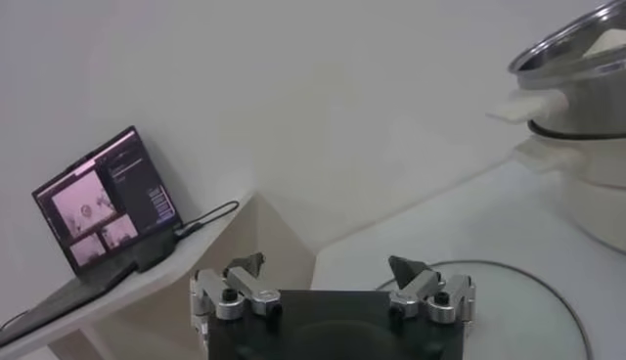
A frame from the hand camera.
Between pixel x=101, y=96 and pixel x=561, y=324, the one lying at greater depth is pixel x=101, y=96.
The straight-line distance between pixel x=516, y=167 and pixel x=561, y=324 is 14.6 in.
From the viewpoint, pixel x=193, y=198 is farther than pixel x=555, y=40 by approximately 14.3 in.
